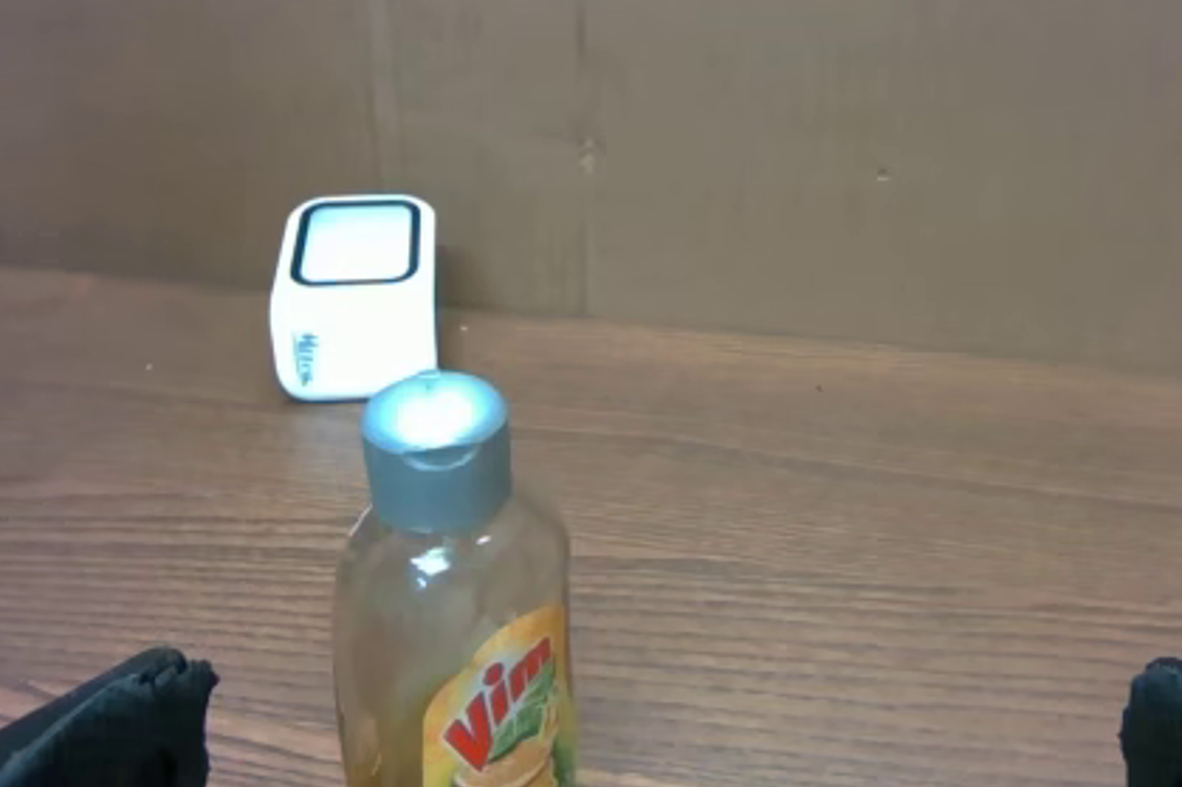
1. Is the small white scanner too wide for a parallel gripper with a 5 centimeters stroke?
Yes.
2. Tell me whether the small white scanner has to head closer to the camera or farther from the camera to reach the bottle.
closer
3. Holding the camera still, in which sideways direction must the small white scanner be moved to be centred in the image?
right
